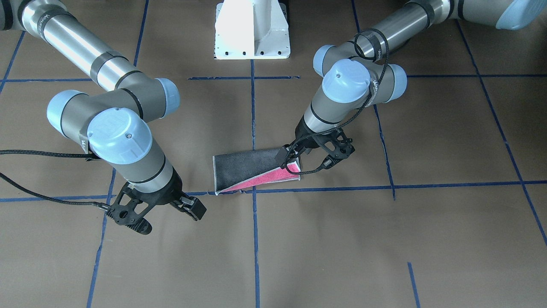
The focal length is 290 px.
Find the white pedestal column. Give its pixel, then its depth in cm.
(245, 29), 100.5 cm
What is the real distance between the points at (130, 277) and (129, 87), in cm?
47.4
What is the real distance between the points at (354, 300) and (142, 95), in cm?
67.0
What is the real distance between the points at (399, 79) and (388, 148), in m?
0.361
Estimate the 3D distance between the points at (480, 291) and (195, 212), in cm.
73.7
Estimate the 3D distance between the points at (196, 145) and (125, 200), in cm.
24.3
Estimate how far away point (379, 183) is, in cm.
86.0
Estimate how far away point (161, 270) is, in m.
0.744
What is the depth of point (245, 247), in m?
0.771
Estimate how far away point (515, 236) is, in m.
0.815
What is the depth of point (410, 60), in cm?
106.1
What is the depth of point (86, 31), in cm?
60.5
